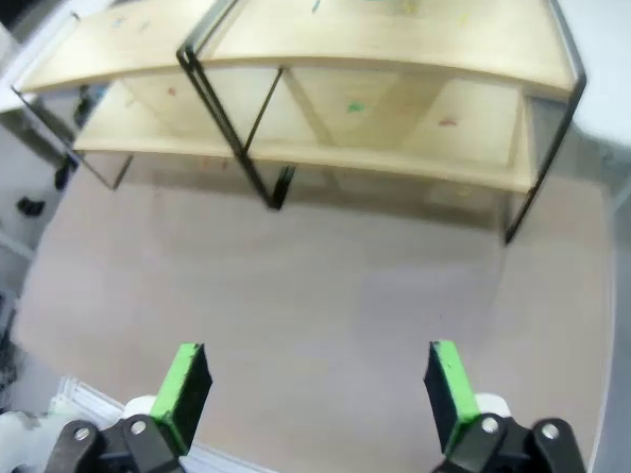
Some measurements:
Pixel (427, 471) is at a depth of 456 mm.
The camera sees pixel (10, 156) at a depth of 2513 mm.
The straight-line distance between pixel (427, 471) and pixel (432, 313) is 237 mm.
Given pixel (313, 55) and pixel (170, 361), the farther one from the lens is pixel (170, 361).
